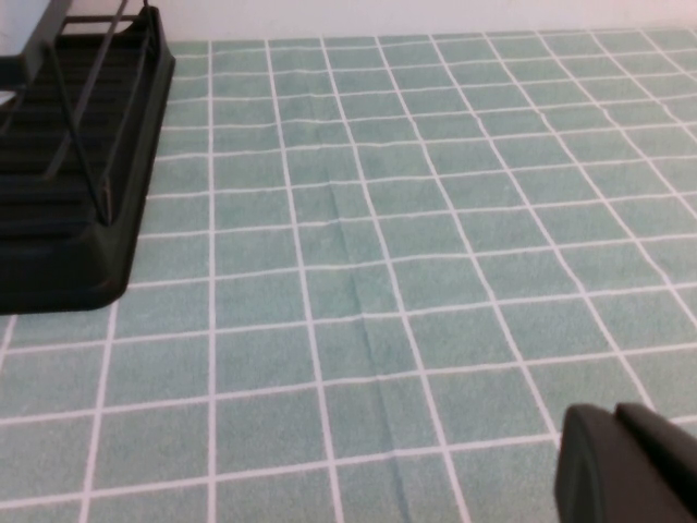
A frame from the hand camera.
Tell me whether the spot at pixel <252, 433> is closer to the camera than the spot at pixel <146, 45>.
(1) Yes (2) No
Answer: 1
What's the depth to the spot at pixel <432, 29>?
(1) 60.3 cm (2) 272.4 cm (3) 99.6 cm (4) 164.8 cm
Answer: 1
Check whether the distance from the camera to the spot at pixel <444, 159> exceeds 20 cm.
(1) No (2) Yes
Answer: 2
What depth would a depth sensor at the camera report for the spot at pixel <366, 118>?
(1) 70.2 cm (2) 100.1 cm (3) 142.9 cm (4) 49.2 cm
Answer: 4
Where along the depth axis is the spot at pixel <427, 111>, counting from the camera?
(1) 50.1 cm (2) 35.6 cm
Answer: 1
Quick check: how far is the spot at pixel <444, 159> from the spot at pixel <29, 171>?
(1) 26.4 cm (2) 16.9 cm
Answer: 1
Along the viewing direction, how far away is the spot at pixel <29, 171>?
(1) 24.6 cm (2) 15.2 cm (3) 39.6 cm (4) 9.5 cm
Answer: 3
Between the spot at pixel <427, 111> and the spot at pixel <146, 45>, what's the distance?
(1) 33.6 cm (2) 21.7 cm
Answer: 2
